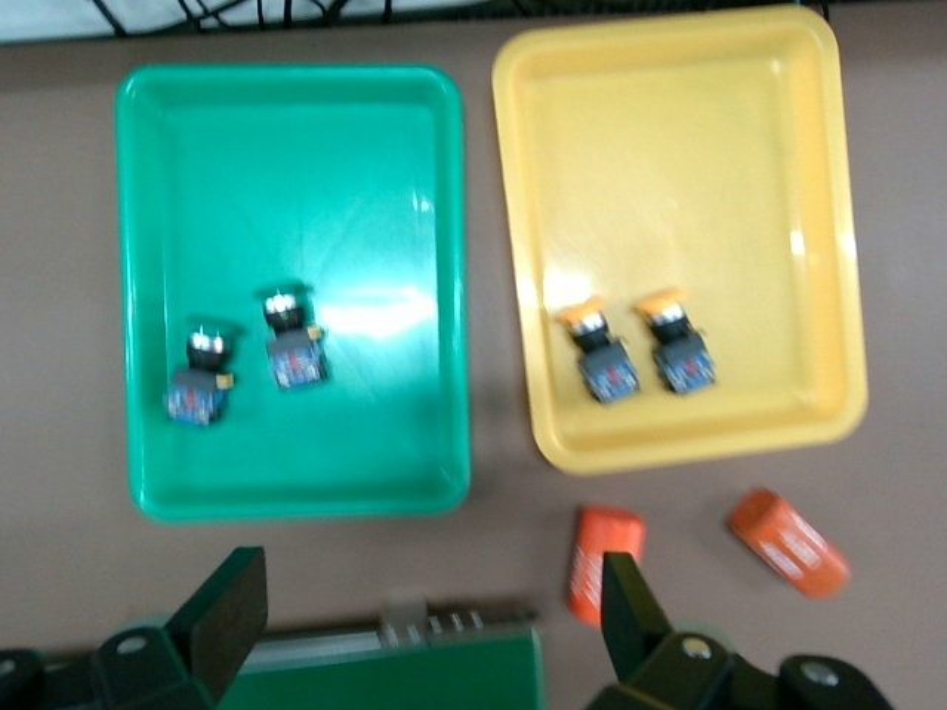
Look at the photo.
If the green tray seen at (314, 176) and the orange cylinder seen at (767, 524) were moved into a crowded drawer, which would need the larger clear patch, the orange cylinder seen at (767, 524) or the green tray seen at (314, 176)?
the green tray
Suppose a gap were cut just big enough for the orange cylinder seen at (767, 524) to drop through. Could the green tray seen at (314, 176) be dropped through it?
no
